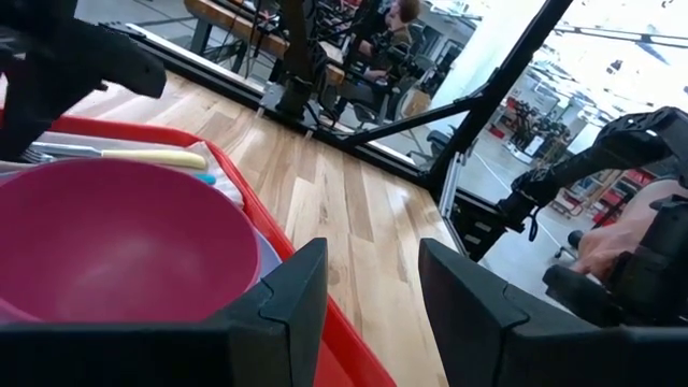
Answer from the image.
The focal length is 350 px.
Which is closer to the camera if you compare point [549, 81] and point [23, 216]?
point [23, 216]
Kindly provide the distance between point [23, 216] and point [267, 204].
28.4 cm
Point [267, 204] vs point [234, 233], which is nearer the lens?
point [234, 233]
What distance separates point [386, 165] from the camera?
79.8 cm
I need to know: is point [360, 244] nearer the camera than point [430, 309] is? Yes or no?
no
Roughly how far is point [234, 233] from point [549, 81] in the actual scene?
535.8 cm
